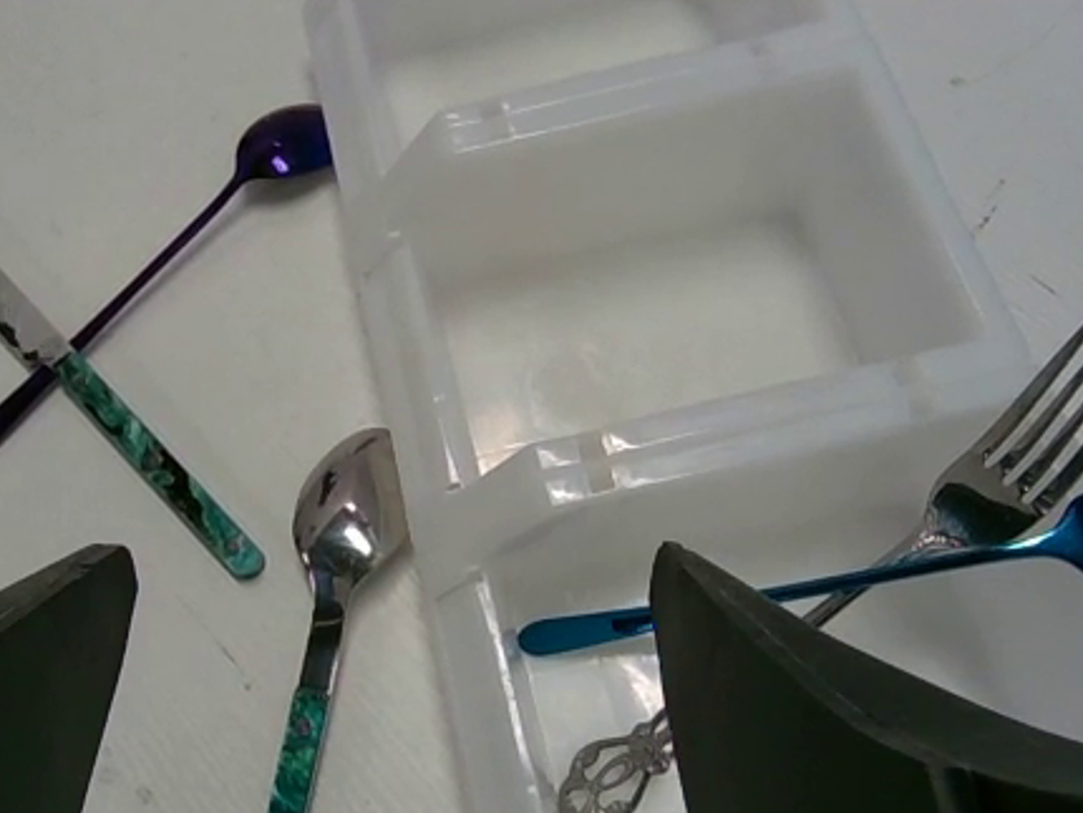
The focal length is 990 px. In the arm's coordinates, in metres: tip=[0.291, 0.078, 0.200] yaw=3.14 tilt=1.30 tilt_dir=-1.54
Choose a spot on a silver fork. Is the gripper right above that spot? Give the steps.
Silver fork: pixel (998, 476)
Where the gripper would land: (459, 727)
Offset right in the picture ≈ 0.147 m
Offset up in the picture ≈ 0.056 m
Picture right, in the arm's axes = (cos(yaw), sin(yaw)) = (cos(3.14), sin(3.14)) = (-1.000, 0.002)
Picture up, in the arm's axes = (-sin(yaw), cos(yaw)) = (-0.002, -1.000)
Move = offset right × picture right + offset up × picture up = 0.147 × (-1.000, 0.002) + 0.056 × (-0.002, -1.000) = (-0.147, -0.056) m
Target = tip + move = (0.291, 0.078) + (-0.147, -0.056) = (0.144, 0.022) m
Length of the move = √((-0.147)² + (-0.056)²) = 0.157 m
Lined up (within 0.02 m)? 0.157 ≥ 0.02, so no
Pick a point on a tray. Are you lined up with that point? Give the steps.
Tray: pixel (633, 71)
Where the gripper would land: (459, 727)
Offset right in the picture ≈ 0.060 m
Offset up in the picture ≈ 0.196 m
Picture right, in the arm's axes = (cos(yaw), sin(yaw)) = (cos(3.14), sin(3.14)) = (-1.000, 0.002)
Picture up, in the arm's axes = (-sin(yaw), cos(yaw)) = (-0.002, -1.000)
Move = offset right × picture right + offset up × picture up = 0.060 × (-1.000, 0.002) + 0.196 × (-0.002, -1.000) = (-0.060, -0.196) m
Target = tip + move = (0.291, 0.078) + (-0.060, -0.196) = (0.231, -0.118) m
Length of the move = √((-0.060)² + (-0.196)²) = 0.205 m
Lined up (within 0.02 m)? 0.205 ≥ 0.02, so no
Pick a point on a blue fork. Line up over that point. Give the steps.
Blue fork: pixel (834, 585)
Where the gripper would land: (459, 727)
Offset right in the picture ≈ 0.107 m
Offset up in the picture ≈ 0.034 m
Picture right, in the arm's axes = (cos(yaw), sin(yaw)) = (cos(3.14), sin(3.14)) = (-1.000, 0.002)
Picture up, in the arm's axes = (-sin(yaw), cos(yaw)) = (-0.002, -1.000)
Move = offset right × picture right + offset up × picture up = 0.107 × (-1.000, 0.002) + 0.034 × (-0.002, -1.000) = (-0.107, -0.034) m
Target = tip + move = (0.291, 0.078) + (-0.107, -0.034) = (0.184, 0.044) m
Length of the move = √((-0.107)² + (-0.034)²) = 0.112 m
Lined up to begin with (within 0.02 m)? 0.112 ≥ 0.02, so no
